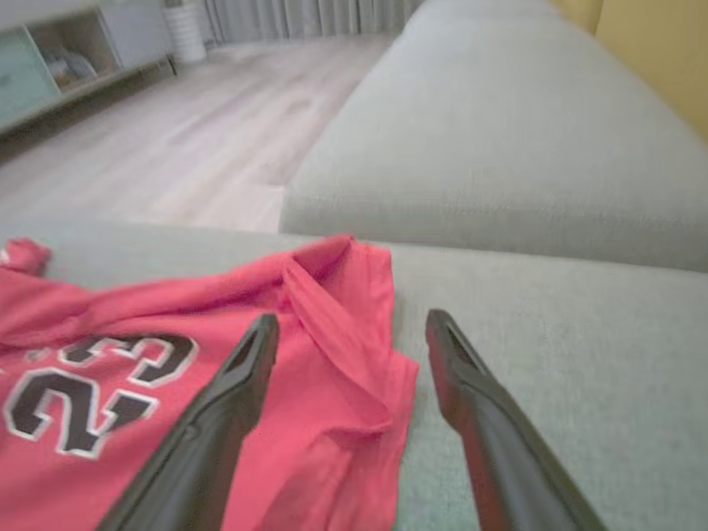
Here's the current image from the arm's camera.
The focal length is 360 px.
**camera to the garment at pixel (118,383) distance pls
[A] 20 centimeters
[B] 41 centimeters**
A

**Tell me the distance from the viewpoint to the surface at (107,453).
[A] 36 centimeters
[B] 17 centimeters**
B

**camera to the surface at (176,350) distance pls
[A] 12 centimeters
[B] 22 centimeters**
B

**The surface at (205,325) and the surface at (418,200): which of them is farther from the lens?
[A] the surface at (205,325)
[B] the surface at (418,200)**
B

